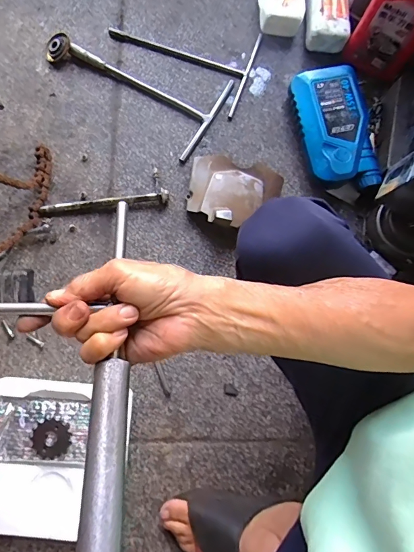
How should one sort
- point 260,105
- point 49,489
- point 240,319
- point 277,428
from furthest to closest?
point 260,105 → point 277,428 → point 49,489 → point 240,319

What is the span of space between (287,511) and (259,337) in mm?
408

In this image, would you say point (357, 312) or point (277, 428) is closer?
point (357, 312)

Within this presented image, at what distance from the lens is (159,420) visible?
653 mm

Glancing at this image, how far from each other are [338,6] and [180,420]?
0.82 m

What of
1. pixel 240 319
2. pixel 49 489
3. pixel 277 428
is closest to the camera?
pixel 240 319

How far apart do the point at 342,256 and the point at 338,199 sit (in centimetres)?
43.9

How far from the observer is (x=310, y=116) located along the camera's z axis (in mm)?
686

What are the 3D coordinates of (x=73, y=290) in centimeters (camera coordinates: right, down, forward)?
(-9.8, 1.0, 27.1)

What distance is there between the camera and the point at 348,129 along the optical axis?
0.69m

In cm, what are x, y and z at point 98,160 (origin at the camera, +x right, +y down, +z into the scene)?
(-20.9, -22.3, 68.7)

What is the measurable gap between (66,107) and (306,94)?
1.508 feet

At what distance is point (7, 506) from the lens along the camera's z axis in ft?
1.85

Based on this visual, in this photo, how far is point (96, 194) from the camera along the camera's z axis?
2.229ft

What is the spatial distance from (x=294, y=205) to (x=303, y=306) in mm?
97

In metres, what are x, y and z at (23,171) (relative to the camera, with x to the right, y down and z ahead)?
(-0.348, -0.199, 0.670)

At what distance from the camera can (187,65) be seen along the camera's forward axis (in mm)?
729

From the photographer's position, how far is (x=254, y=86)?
0.74 metres

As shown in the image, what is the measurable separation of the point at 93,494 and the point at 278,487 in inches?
20.02

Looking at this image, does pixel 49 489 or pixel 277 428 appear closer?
pixel 49 489

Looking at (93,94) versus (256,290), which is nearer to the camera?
(256,290)

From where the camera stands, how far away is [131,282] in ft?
0.85

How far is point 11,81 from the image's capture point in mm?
690
